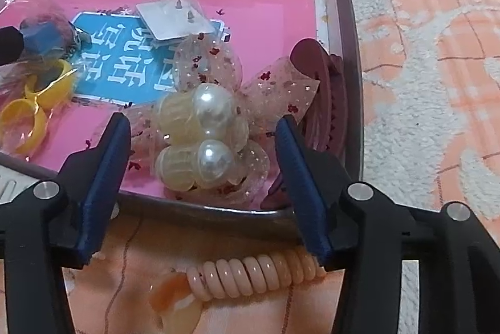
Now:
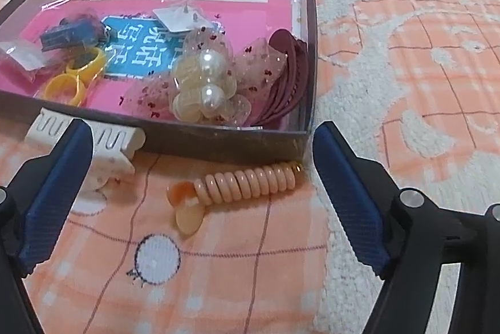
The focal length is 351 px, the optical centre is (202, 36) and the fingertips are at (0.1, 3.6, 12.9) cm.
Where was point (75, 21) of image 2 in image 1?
[36, 25]
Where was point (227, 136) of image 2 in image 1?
[234, 219]
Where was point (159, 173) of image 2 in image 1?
[142, 248]
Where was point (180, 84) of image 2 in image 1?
[166, 136]
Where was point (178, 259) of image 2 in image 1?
out of view
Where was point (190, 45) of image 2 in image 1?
[184, 60]
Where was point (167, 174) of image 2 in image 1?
[152, 251]
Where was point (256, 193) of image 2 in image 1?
[273, 286]
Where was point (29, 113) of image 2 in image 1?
out of view
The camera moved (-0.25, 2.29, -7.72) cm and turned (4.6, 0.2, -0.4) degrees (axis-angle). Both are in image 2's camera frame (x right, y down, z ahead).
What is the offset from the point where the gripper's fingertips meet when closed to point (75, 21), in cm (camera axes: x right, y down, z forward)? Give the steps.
Match in image 1: (36, 25)
Lens distortion: too large to triangulate
Depth: about 29.8 cm
Right of the camera: about -11.3 cm
Down from the camera: about -1.3 cm
From the fingertips = (right, down, depth) - fingertips = (-11.3, -1.3, 29.8) - (0.1, 3.6, 12.9) = (-11.4, -4.9, 16.9) cm
Between the fingers? no
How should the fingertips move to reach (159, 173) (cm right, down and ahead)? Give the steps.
Match in image 1: (142, 248)
Lens distortion: too large to triangulate
Depth: about 20.9 cm
Right of the camera: about -2.7 cm
Down from the camera: about 8.7 cm
From the fingertips = (right, down, depth) - fingertips = (-2.7, 8.7, 20.9) - (0.1, 3.6, 12.9) = (-2.8, 5.1, 8.0) cm
Between the fingers? no
